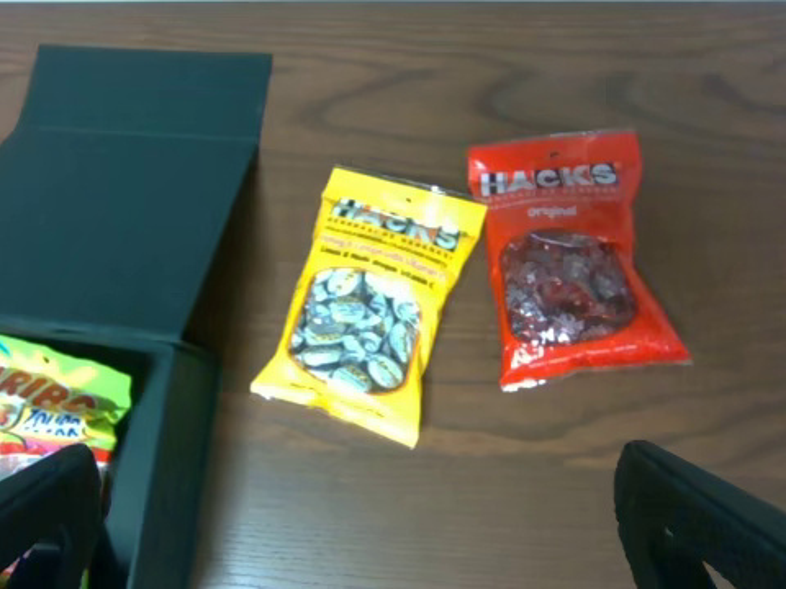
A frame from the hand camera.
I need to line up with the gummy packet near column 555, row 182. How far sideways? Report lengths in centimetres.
Right: 13.7 centimetres.
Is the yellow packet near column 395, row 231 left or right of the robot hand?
Right.
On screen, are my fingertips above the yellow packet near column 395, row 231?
No.
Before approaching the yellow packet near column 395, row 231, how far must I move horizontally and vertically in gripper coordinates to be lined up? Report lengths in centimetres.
Right: 3.0 centimetres / down: 4.1 centimetres.
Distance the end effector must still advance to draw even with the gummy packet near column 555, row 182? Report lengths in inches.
11.2 inches.
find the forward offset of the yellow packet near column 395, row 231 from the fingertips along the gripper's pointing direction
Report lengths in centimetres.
27.4 centimetres.
